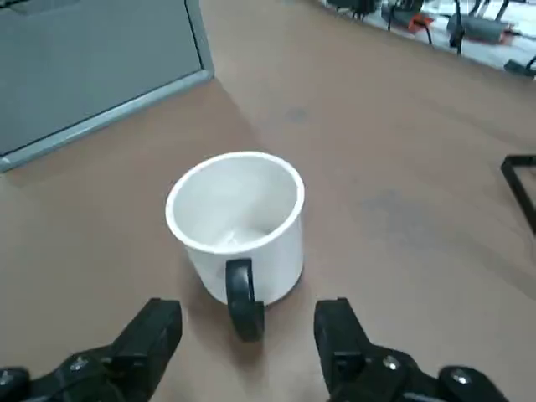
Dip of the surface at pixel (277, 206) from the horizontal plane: 89 degrees
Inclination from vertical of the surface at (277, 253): 4 degrees
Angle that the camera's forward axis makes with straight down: 45 degrees
